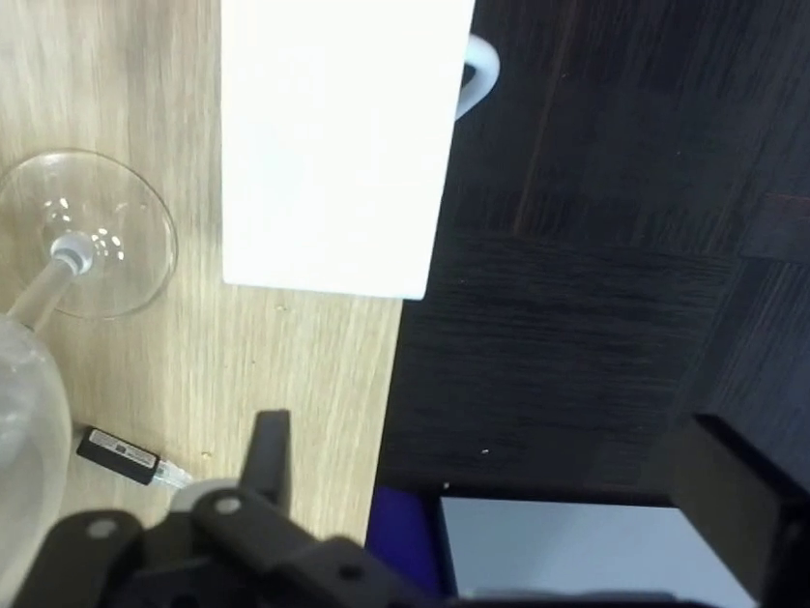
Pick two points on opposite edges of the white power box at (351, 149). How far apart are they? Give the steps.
Real size: about 7.3 cm
Edge pixels: (222, 149), (449, 149)
Size in the image = 449 - 222 = 227 px
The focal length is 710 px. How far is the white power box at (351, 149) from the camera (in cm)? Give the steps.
Distance = focal length * real size / size in the image = 710 * 7.3 / 227 = 22.8 cm
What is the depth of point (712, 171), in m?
1.038
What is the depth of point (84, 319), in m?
0.329
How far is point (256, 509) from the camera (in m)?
0.114
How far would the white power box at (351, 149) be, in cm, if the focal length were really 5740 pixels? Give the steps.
Distance = focal length * real size / size in the image = 5740 * 7.3 / 227 = 184.6 cm
